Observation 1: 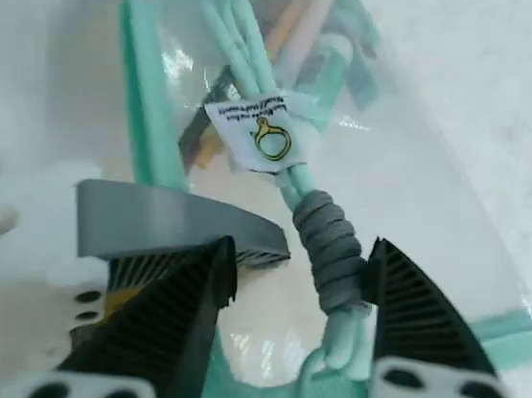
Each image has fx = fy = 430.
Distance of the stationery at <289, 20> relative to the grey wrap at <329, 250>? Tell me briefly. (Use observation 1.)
~152 mm
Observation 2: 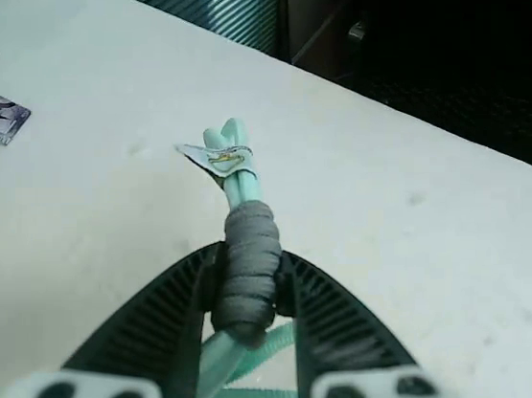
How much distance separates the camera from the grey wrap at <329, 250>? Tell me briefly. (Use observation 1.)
Maybe 140 mm.
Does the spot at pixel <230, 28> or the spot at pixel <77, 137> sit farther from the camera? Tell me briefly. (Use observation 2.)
the spot at pixel <230, 28>
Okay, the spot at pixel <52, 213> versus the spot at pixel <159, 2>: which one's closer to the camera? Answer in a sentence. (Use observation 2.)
Pretty sure it's the spot at pixel <52, 213>.
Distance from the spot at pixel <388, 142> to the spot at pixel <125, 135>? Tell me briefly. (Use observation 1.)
Around 162 mm, point to point.
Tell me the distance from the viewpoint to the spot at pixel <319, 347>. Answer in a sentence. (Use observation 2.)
The depth is 92 mm.
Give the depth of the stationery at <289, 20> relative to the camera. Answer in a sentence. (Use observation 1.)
That's 238 mm.
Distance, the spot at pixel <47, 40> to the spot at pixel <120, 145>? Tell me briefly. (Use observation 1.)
Looks like 76 mm.
